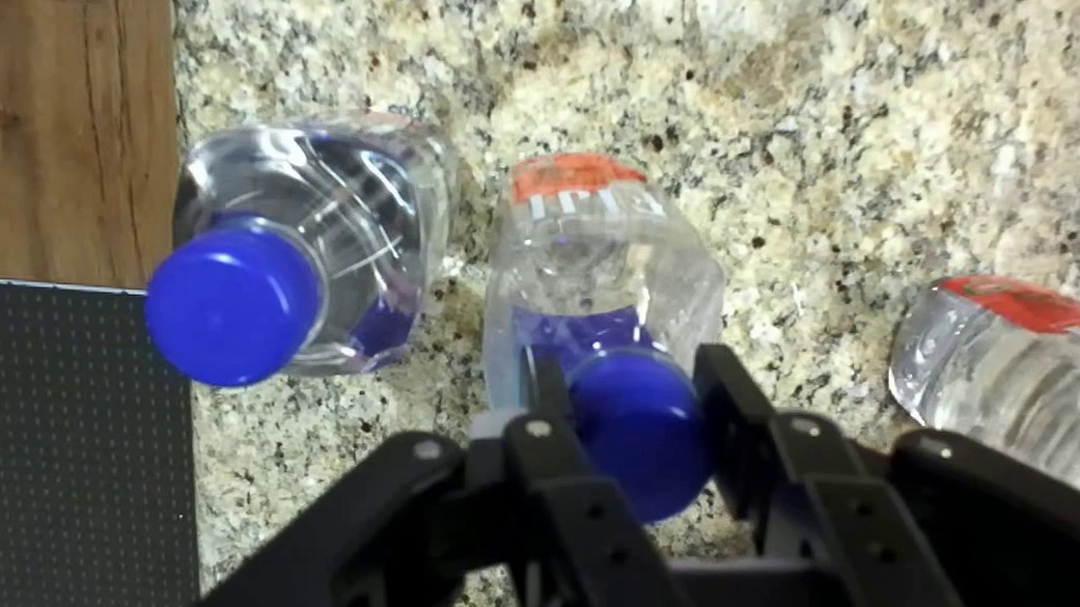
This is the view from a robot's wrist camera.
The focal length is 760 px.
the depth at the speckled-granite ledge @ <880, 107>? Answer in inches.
11.8
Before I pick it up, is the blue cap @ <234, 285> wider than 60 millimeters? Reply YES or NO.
NO
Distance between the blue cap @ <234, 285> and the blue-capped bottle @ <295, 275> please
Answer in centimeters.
1.2
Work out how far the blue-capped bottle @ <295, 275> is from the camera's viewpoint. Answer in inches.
5.9
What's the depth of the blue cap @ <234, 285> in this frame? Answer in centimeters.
14.2
